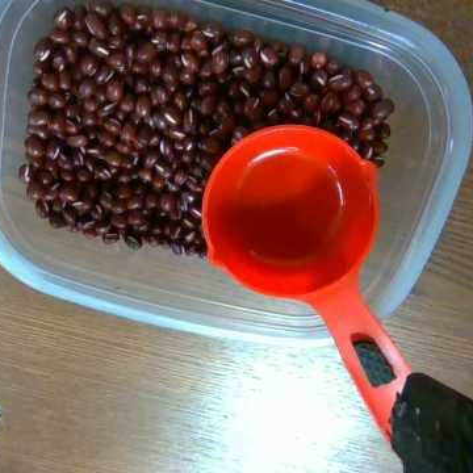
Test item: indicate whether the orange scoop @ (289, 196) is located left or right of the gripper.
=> Right
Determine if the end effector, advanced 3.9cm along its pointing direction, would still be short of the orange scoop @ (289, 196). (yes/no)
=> Yes
